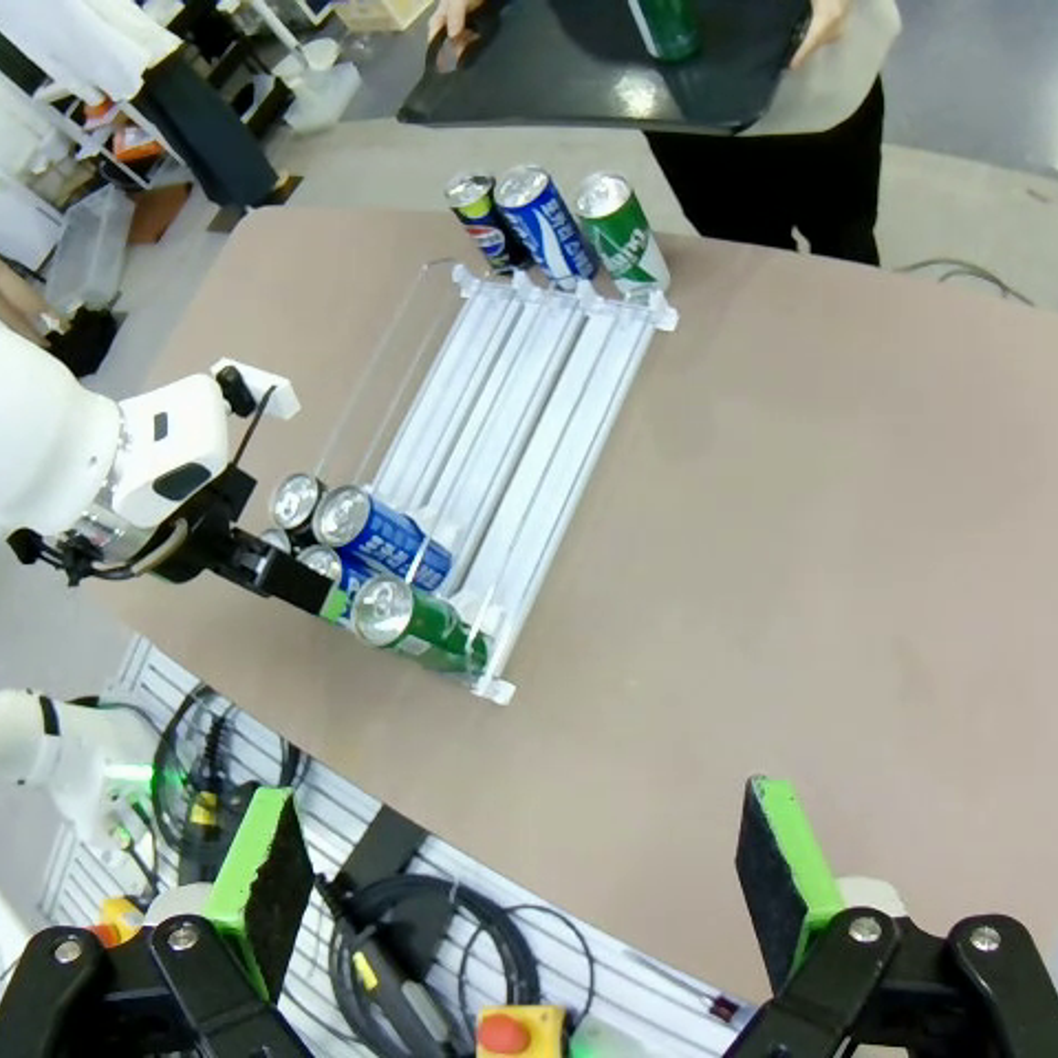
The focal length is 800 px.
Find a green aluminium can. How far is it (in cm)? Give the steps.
Location: (411, 622)
Edges: (408, 655), (437, 598)
Size in pixels = sqrt((437 - 408)^2 + (655 - 598)^2) = 64 px
Real size: about 4.6 cm
Distance from the camera = focal length * real size / size in pixels = 800 * 4.6 / 64 = 57.5 cm
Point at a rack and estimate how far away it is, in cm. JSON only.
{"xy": [499, 417], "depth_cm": 74.1}
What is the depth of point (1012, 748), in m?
0.486
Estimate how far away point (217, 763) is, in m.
0.932
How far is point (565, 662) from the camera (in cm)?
64.2
